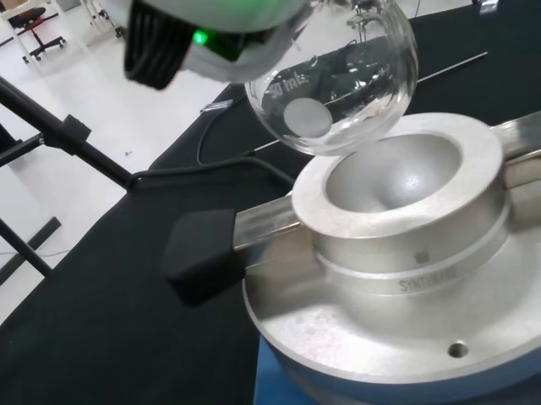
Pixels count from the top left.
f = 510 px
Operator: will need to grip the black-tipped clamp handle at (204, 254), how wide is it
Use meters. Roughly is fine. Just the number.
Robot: 0.03
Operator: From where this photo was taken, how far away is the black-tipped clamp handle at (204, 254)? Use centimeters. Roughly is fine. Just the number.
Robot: 20
